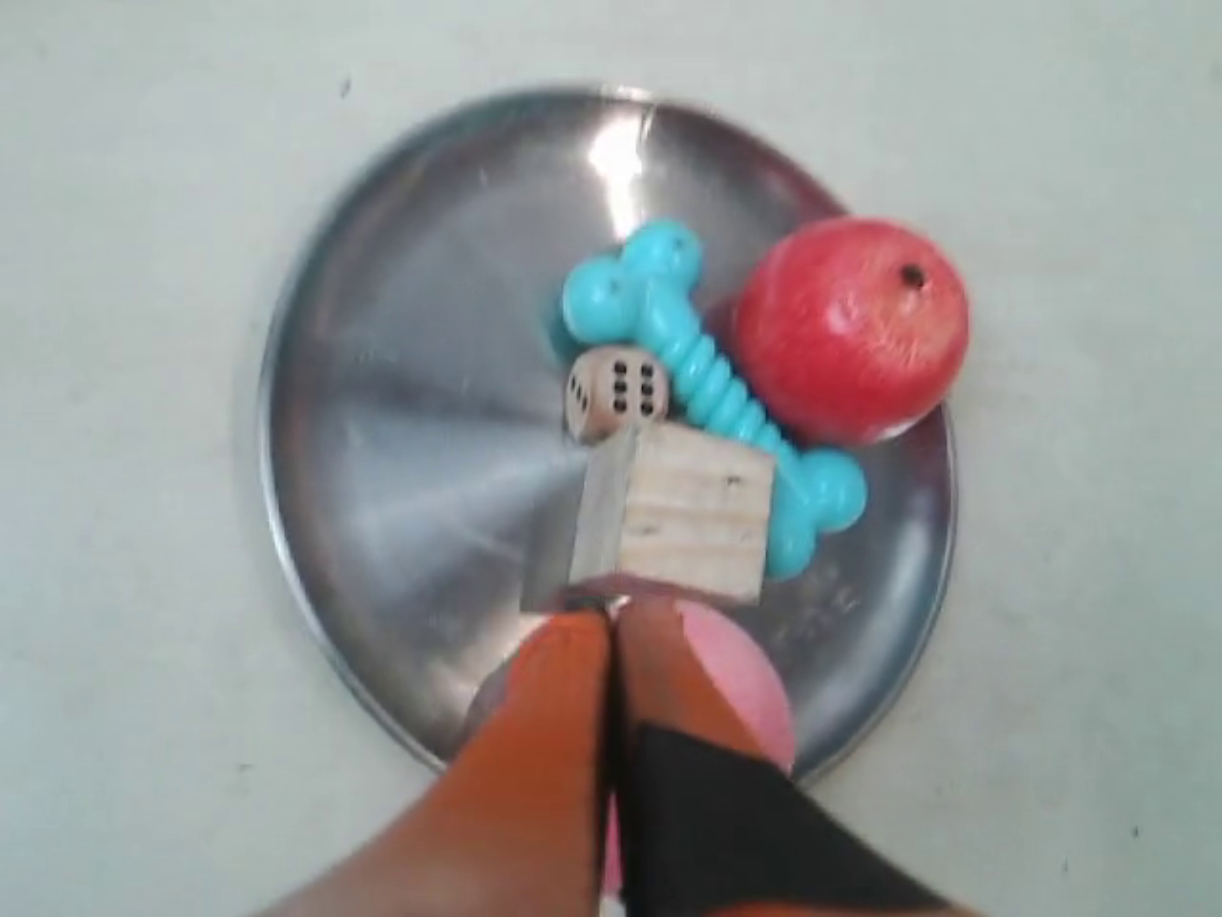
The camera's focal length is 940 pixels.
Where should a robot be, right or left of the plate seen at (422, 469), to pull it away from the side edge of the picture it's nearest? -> right
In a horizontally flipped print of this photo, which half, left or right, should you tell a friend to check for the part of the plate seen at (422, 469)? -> right
